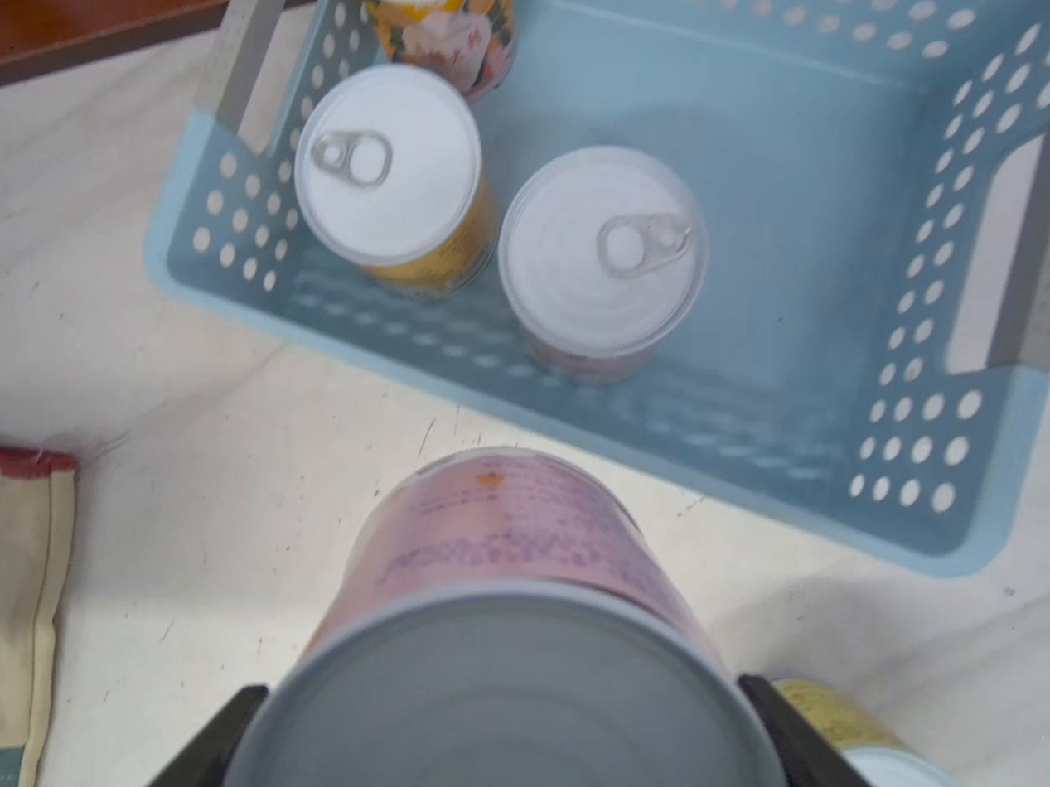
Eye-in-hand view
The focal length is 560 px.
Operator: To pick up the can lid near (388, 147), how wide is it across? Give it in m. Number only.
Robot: 0.077
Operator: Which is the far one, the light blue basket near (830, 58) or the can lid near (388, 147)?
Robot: light blue basket
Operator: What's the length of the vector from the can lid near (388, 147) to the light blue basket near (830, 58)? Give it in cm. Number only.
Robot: 21.0
